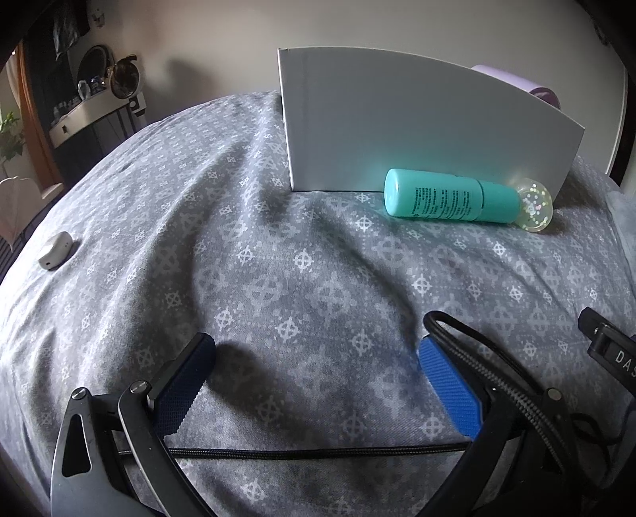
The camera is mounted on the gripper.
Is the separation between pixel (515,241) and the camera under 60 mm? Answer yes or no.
no

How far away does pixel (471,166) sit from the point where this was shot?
157 mm

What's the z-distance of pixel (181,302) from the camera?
129 mm

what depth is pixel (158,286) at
129 mm

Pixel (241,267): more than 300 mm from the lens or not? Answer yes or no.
no

